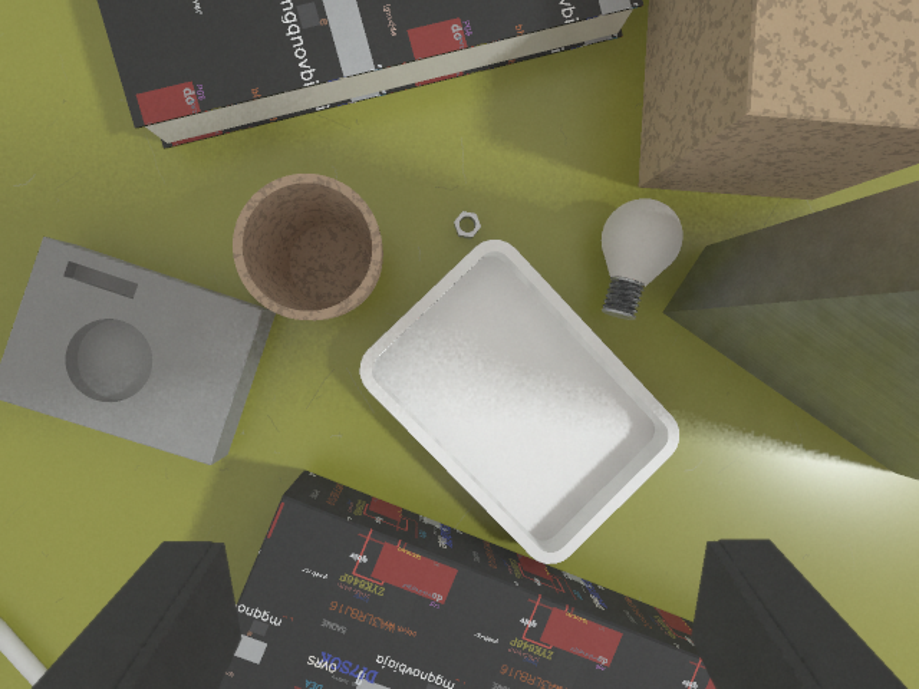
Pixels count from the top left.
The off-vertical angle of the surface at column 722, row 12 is 0°.
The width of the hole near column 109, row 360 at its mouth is 3 centimeters.
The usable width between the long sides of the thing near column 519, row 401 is 7 centimeters.
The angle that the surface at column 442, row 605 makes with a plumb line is 90°.
